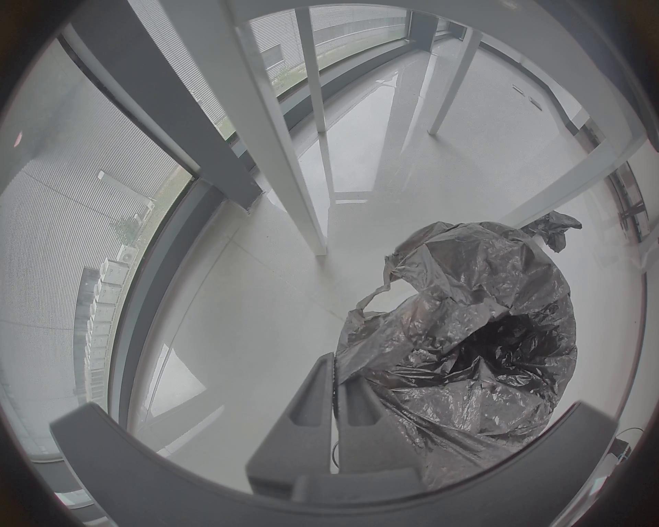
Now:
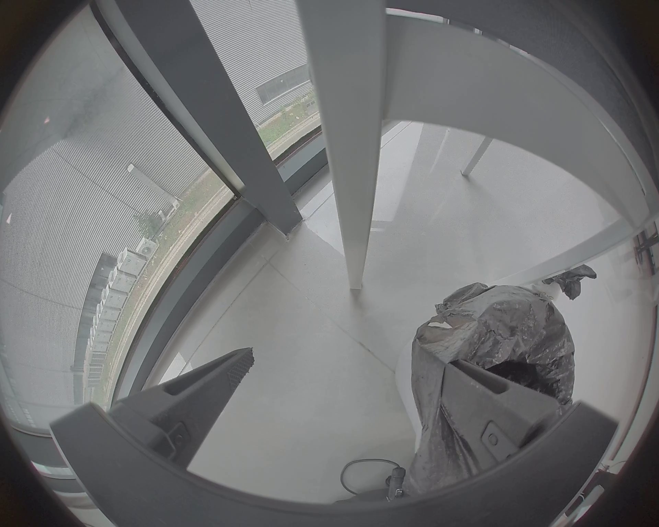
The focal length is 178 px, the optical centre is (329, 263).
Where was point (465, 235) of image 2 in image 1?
[435, 191]
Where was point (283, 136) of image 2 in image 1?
hidden
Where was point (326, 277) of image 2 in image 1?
[290, 247]
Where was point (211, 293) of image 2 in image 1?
[180, 280]
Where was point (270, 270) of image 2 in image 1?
[234, 247]
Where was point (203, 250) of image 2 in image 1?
[166, 236]
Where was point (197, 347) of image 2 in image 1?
[173, 338]
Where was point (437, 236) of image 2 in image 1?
[404, 195]
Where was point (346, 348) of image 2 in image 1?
[316, 318]
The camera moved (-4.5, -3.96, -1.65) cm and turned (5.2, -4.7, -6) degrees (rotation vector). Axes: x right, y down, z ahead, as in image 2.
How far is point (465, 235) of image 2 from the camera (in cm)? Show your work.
Match in image 1: (435, 191)
Lens distortion: too large to triangulate
Estimated depth: about 38.8 cm
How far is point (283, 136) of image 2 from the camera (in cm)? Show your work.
Match in image 1: hidden, so can't triangulate
Estimated depth: about 41.6 cm
